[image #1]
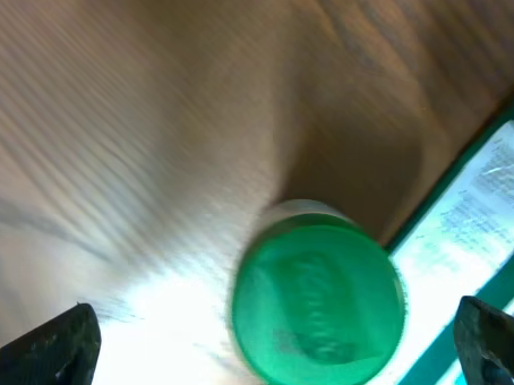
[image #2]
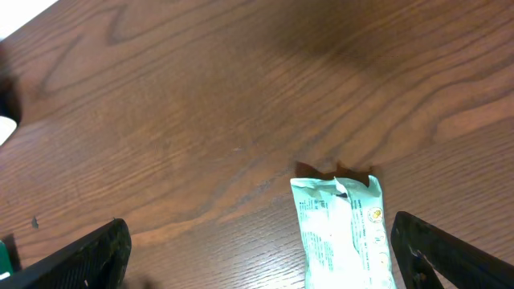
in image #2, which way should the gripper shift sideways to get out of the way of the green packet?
left
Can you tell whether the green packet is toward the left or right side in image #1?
right
